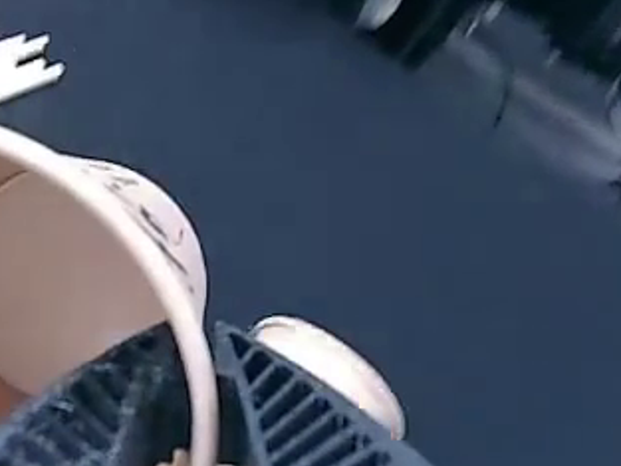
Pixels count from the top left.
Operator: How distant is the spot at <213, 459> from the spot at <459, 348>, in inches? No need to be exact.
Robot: Around 13 inches, point to point.
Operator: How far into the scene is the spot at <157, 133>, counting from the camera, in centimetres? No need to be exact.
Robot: Maybe 47 centimetres.
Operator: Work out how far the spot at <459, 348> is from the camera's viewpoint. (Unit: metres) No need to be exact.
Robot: The camera is 0.45 metres from the spot at <459, 348>.
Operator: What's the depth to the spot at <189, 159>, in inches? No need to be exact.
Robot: Around 18 inches.
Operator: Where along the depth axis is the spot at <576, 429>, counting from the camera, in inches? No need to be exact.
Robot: That's 17 inches.
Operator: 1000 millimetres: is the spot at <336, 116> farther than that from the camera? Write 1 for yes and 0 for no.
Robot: 0
